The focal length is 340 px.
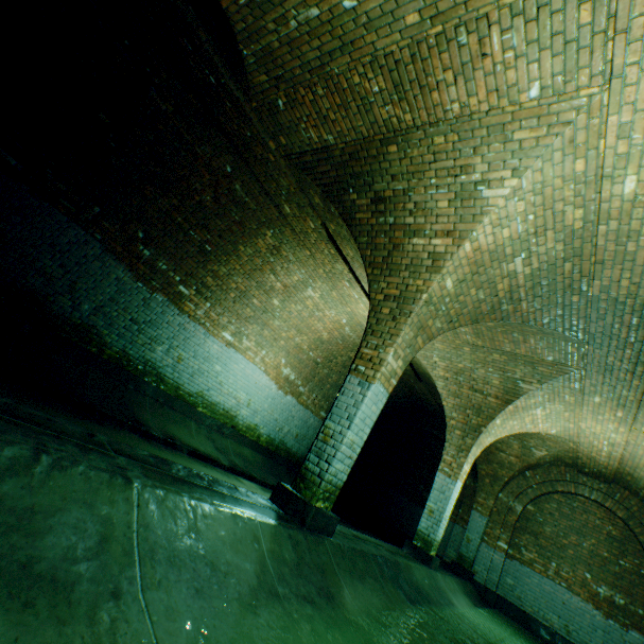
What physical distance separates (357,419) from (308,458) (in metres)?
0.78

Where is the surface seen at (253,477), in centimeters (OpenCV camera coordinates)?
(-160, 362, 800)

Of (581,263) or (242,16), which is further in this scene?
(581,263)

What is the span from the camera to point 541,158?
134 inches

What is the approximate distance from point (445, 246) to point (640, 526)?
10905 millimetres

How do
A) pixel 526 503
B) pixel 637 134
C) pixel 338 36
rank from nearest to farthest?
pixel 637 134, pixel 338 36, pixel 526 503

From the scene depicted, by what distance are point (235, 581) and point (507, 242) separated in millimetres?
4438

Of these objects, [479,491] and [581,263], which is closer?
[581,263]

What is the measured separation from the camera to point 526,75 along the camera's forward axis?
301 centimetres

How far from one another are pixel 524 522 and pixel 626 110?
1207 centimetres

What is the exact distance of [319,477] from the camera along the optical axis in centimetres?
406

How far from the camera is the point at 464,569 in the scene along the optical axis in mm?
10305

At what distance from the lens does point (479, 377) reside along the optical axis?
25.8 feet

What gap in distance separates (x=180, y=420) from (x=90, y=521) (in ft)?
20.5

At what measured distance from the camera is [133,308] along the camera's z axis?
6808mm

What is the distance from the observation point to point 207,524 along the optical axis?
2450mm

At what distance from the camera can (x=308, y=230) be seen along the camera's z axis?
6802mm

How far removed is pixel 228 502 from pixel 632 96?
15.6ft

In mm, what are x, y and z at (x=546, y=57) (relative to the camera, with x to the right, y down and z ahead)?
(1928, -2267, 2835)

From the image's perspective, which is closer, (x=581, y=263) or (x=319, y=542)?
(x=319, y=542)

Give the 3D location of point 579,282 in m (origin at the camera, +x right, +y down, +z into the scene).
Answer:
(3.52, -0.54, 4.58)

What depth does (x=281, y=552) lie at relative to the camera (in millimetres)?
2992

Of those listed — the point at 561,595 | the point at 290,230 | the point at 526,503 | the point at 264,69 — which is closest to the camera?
the point at 264,69
